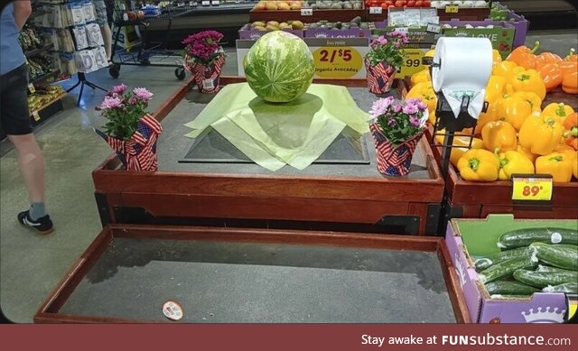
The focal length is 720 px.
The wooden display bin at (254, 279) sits 220cm from the camera.
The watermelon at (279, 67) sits 262cm from the camera.
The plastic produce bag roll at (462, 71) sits 206cm from the camera.
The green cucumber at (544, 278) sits 205cm from the camera.
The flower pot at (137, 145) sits 233cm from the camera.
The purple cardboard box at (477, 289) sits 194cm from the camera.
